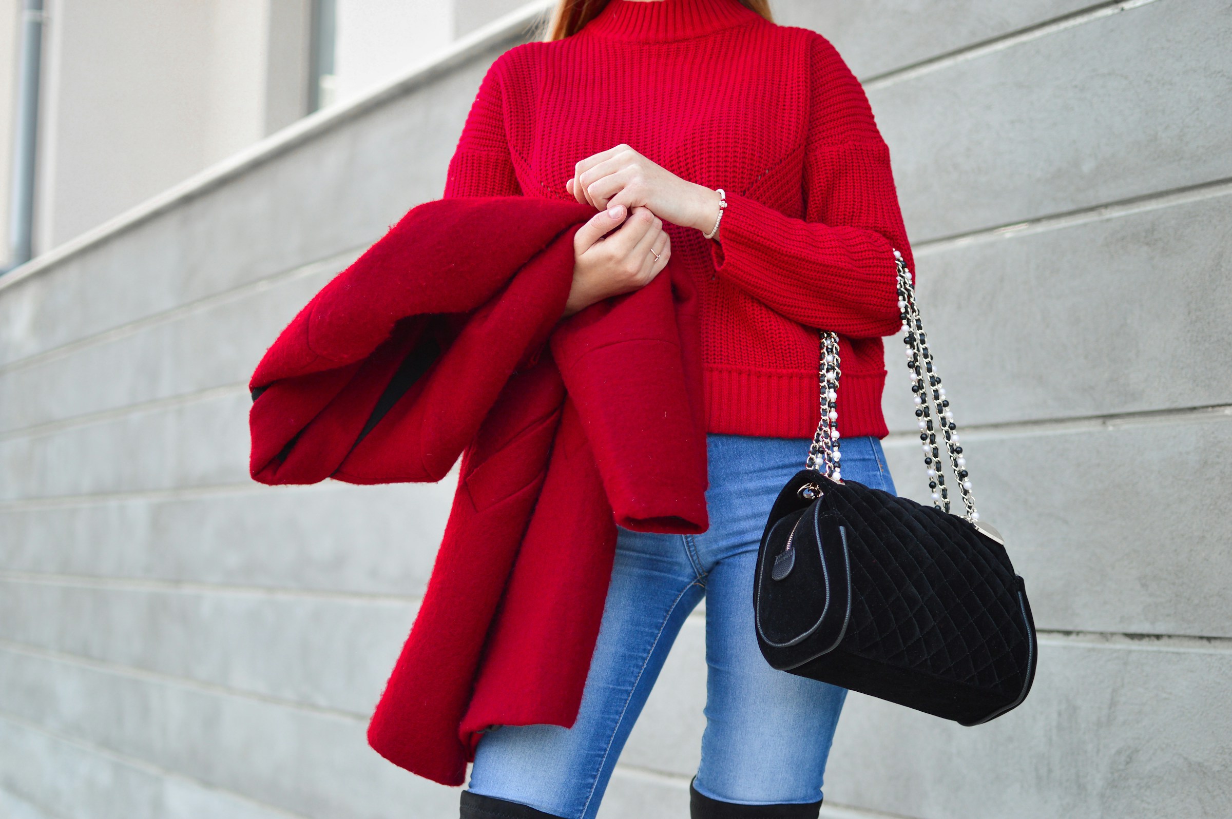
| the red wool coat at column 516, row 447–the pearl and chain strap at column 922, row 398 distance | 49 cm. |
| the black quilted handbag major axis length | 41 cm. |
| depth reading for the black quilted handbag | 152 cm. |
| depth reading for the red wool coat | 163 cm. |
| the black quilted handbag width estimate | 27 cm. |
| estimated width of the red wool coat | 49 cm. |
